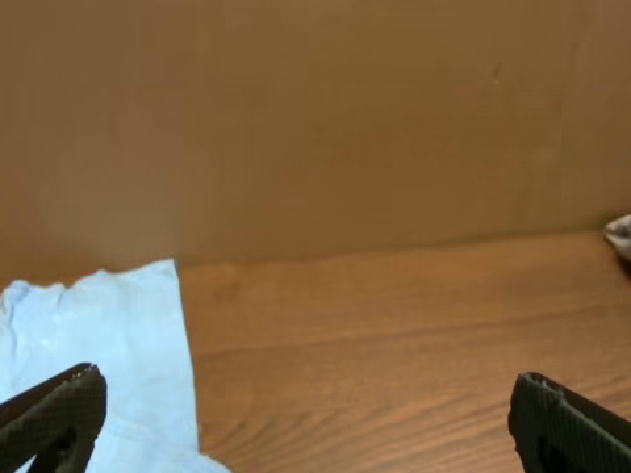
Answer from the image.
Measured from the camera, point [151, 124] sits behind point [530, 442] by 393 mm.
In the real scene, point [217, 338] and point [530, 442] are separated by 450 mm, point to point.
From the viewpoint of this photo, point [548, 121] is 554 mm away.
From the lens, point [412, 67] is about 483 mm away.
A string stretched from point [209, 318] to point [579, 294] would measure 475 mm.
